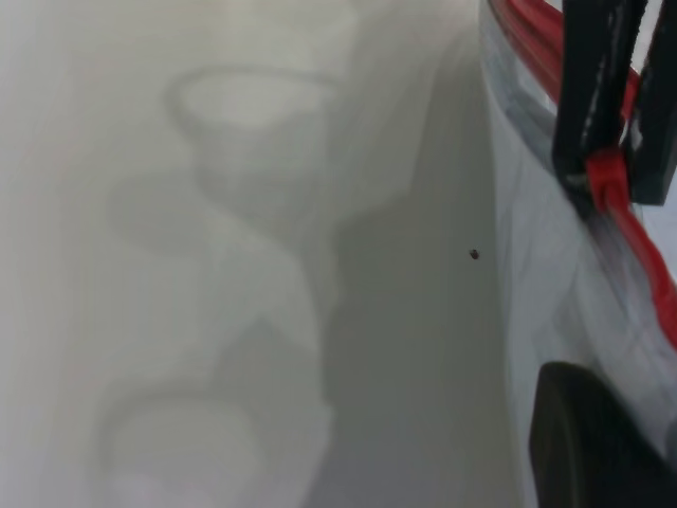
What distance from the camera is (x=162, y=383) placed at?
229mm

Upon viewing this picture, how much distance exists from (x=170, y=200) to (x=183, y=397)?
0.279 feet

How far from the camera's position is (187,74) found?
0.30 m

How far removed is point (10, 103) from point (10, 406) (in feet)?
0.44

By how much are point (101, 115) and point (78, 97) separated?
1.4cm

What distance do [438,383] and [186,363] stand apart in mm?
94

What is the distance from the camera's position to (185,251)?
259mm

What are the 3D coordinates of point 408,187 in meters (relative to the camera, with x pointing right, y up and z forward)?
(0.029, 0.034, 0.294)

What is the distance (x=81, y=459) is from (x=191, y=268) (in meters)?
0.08

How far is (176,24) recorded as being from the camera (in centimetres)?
31.7

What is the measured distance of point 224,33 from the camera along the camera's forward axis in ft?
1.06

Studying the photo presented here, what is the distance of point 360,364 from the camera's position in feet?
0.81

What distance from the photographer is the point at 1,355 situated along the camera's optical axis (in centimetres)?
22.4

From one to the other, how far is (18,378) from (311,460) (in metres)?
0.10

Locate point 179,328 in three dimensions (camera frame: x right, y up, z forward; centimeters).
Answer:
(-6.2, -2.5, 24.2)

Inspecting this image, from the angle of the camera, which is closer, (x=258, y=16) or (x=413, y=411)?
(x=413, y=411)

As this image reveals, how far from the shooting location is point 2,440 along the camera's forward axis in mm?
210

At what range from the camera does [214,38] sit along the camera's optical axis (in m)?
0.32

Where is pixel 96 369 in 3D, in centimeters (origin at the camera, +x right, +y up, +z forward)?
(-8.7, -3.8, 22.8)

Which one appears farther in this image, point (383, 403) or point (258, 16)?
point (258, 16)
